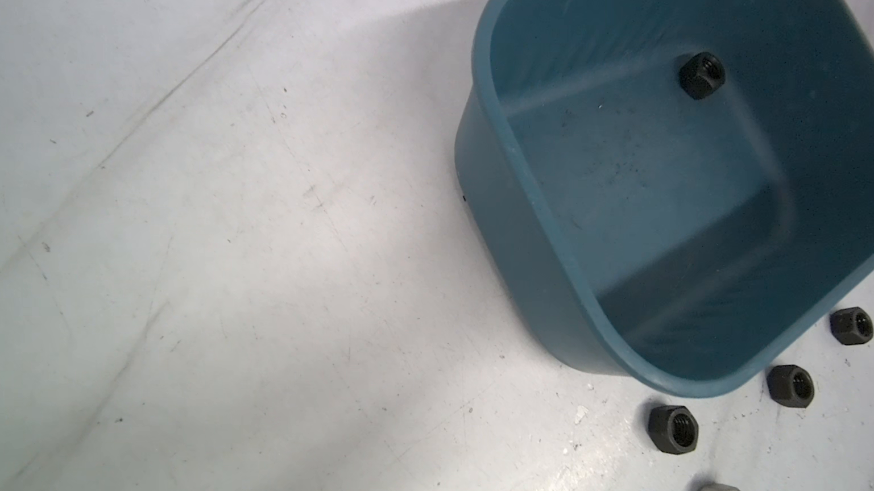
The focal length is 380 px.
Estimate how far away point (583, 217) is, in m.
0.206
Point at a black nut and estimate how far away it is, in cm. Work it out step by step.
Location: (671, 424)
Endpoints: (647, 430), (698, 430)
Size in pixels = 698 − 647 = 51 px
Physical size ≈ 2.5 cm
Depth = focal length × physical size / size in pixels = 380 × 2.5 / 51 = 18.6 cm
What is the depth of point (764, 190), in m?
0.251
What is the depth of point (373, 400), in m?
0.160
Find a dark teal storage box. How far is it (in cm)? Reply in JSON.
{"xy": [682, 225], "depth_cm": 22.7}
